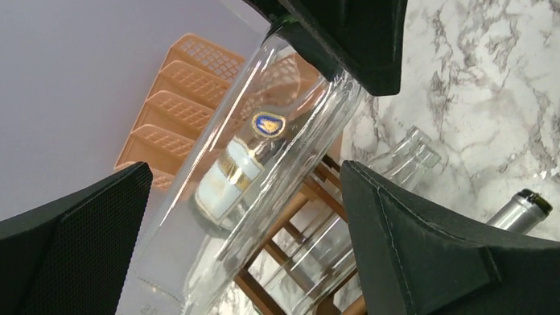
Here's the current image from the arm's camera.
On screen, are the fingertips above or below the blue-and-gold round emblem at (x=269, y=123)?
Below

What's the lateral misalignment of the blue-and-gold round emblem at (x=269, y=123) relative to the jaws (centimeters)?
1.1 cm to the right

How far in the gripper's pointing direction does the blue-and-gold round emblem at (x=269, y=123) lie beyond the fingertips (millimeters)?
Approx. 16 mm

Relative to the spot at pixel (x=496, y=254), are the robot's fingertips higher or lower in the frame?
Higher

